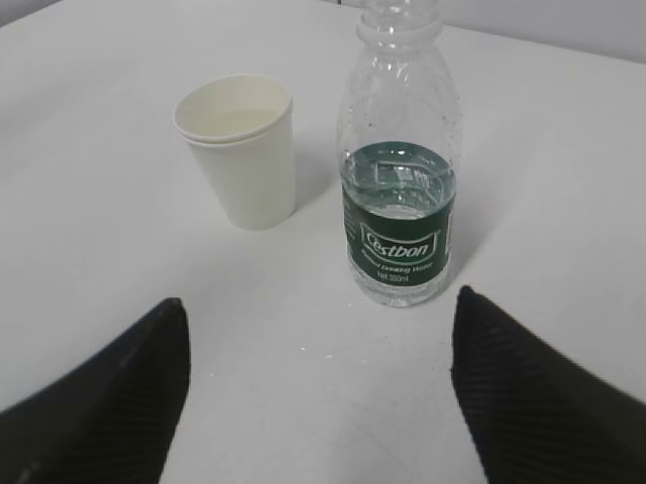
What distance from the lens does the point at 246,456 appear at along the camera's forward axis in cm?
24.2

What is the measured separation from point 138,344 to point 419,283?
7.71 inches

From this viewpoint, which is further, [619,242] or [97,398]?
[619,242]

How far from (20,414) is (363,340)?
22.1 cm

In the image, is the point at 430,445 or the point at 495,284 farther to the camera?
the point at 495,284

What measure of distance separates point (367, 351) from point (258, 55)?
0.394 metres

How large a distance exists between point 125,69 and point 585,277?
51.5cm

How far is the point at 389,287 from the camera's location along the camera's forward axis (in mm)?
274

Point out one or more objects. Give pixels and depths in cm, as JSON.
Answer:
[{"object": "cup", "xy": [243, 151], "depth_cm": 29.2}, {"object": "bottle", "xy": [399, 186], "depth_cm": 22.9}]

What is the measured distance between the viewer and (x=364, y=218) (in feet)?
0.807

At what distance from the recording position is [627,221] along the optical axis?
317 millimetres

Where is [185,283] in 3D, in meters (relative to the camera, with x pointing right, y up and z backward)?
(-0.092, -0.040, -0.326)

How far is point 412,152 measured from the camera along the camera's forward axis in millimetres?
222

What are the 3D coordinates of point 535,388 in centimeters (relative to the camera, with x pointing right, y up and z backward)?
(3.4, -2.7, -8.0)

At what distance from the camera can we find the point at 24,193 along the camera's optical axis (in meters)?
0.421

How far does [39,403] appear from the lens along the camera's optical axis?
7.6cm

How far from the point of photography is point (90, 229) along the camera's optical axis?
1.236 ft

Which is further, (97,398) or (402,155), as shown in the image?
(402,155)
